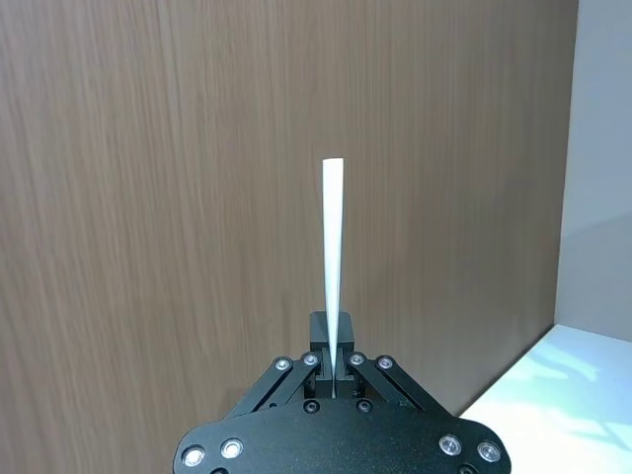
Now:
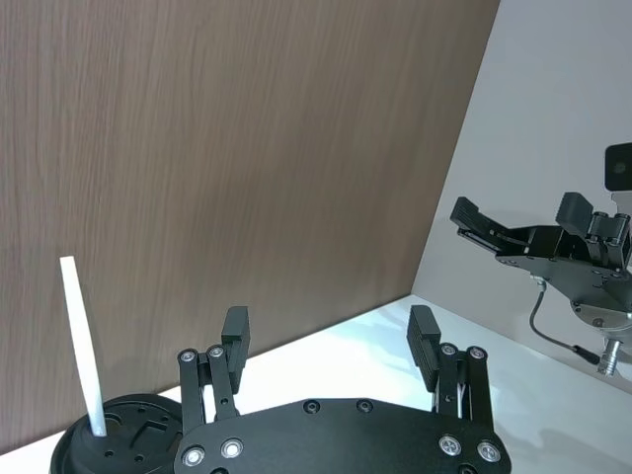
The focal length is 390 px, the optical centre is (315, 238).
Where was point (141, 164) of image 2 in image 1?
[288, 300]
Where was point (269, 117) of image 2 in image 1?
[392, 201]
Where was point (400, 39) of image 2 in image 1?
[495, 67]
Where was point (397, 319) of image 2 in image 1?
[556, 363]
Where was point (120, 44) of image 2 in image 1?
[251, 191]
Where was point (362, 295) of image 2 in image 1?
[509, 345]
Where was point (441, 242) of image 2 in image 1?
[578, 259]
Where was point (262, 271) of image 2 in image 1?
[413, 359]
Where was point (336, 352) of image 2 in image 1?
[508, 425]
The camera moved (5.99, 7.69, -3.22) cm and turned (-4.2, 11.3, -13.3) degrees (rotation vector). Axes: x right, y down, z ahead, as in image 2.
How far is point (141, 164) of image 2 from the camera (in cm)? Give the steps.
In image 1: (288, 300)
Lens distortion: small
Corrected for the turn = (288, 300) rotated by (4.2, -11.3, 13.3) degrees = (199, 256)
Shift in y = 256 - 164 = 92 px
Pixels from centre = 256 - 238 = 18 px
Depth = (focal length · move down - pixels from centre · move ahead) / shift = (390 · 7.69 - 18 · (-3.22)) / 92 = (2999.1 - (-57.96)) / 92 = 3057.06 / 92 = 33.2 cm
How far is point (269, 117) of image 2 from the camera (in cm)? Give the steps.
In image 1: (392, 201)
Lens distortion: small
Corrected for the turn = (392, 201) rotated by (4.2, -11.3, 13.3) degrees = (325, 183)
Shift in y = 183 - 117 = 66 px
Pixels from centre = 183 - 238 = -55 px
Depth = (focal length · move down - pixels from centre · move ahead) / shift = (390 · 7.69 - (-55) · (-3.22)) / 66 = (2999.1 - 177.1) / 66 = 2822 / 66 = 42.8 cm
